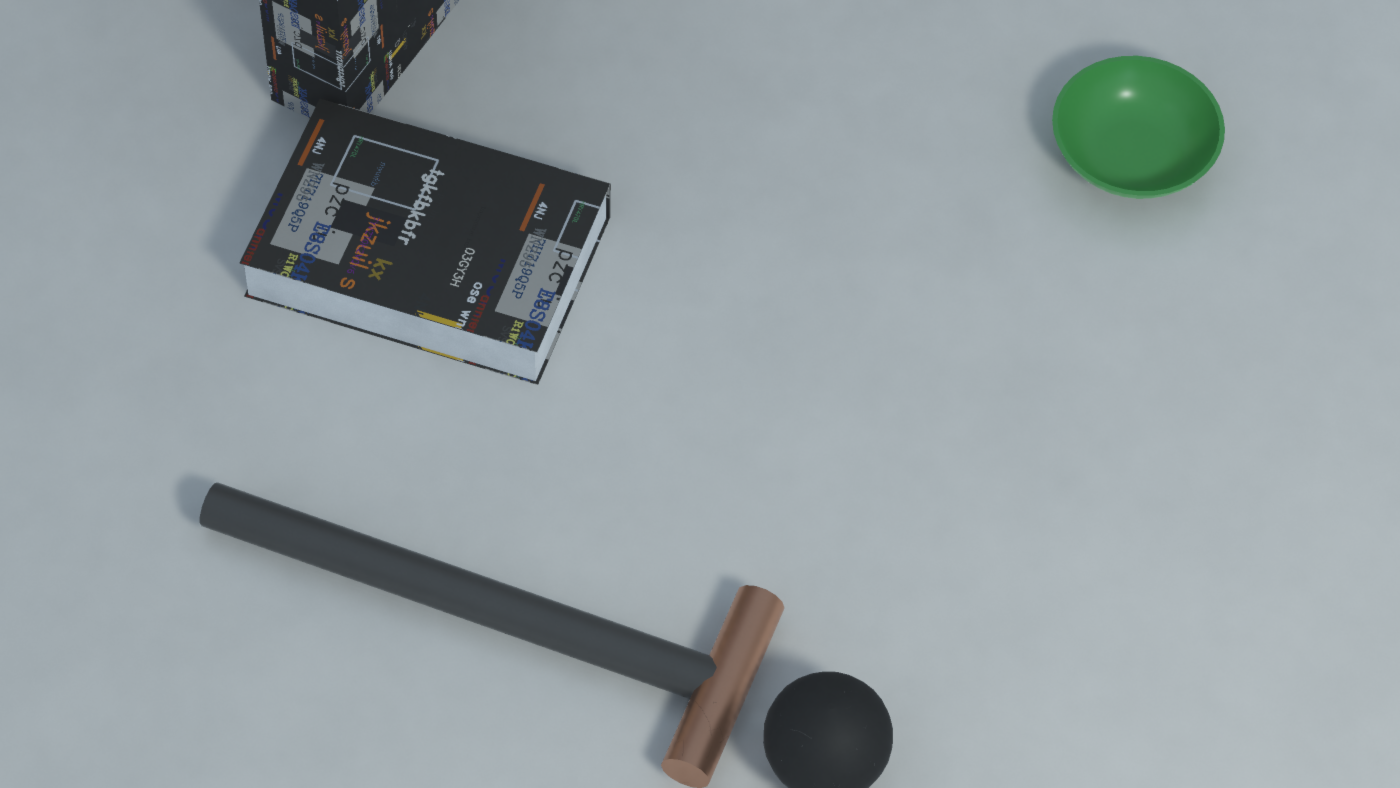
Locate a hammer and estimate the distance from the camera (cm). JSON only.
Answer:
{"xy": [533, 618], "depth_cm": 204.1}

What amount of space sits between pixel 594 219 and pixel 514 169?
0.056m

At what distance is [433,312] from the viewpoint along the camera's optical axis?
213.0cm

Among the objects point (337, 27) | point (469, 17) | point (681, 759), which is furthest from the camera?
point (469, 17)

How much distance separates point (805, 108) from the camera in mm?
2250

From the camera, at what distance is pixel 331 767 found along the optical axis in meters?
2.020

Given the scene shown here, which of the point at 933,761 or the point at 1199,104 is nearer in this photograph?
the point at 933,761

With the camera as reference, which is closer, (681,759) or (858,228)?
(681,759)

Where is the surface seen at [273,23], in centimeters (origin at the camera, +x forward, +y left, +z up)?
(217.7, 23.8, 20.7)

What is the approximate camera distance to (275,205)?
216.5 centimetres

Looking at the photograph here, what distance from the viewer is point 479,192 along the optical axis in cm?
217.3

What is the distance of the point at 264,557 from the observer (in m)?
2.085

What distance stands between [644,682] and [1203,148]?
0.467m

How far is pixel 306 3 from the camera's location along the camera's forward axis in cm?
214.1

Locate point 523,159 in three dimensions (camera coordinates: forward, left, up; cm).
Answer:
(218.6, 9.9, 13.1)

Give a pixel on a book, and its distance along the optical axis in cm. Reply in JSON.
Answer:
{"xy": [427, 240], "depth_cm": 215.5}

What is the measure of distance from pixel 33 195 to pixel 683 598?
0.449 metres

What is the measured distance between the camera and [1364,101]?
226.1 cm

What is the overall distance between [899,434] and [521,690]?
0.848 ft
